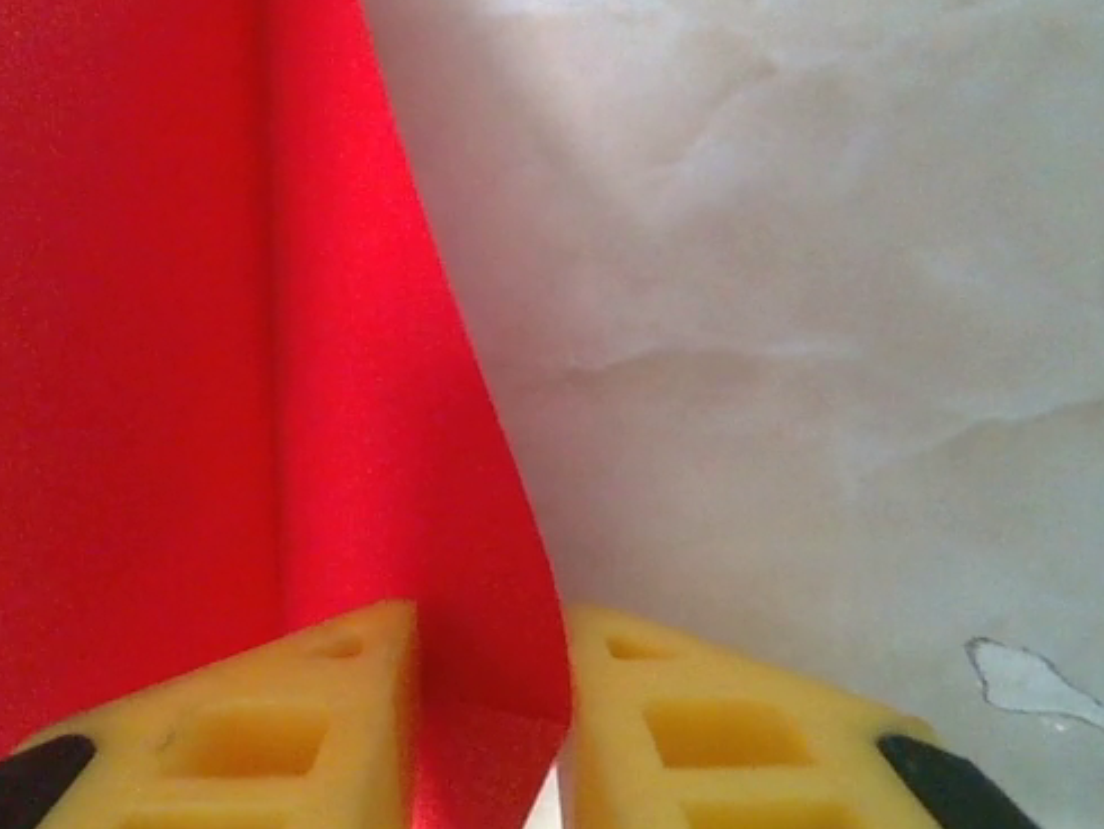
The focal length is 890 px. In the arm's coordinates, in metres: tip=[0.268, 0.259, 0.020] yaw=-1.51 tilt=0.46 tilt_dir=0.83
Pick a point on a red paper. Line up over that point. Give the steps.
Red paper: pixel (125, 397)
Where the gripper would land: (488, 646)
Offset right in the image ≈ -0.043 m
Offset up in the image ≈ 0.025 m
Image right, in the arm's axes = (cos(yaw), sin(yaw)) = (cos(-1.51), sin(-1.51)) = (0.061, -0.998)
Image up, in the arm's axes = (-sin(yaw), cos(yaw)) = (0.998, 0.061)
Move = offset right * image right + offset up * image up = -0.043 * (0.061, -0.998) + 0.025 * (0.998, 0.061) = (0.022, 0.044) m
Target = tip + move = (0.268, 0.259) + (0.022, 0.044) = (0.290, 0.303) m
Distance to move = sqrt(0.022^2 + 0.044^2) = 0.049 m
Lined up already (within 0.02 m)? 0.049 >= 0.02, so no
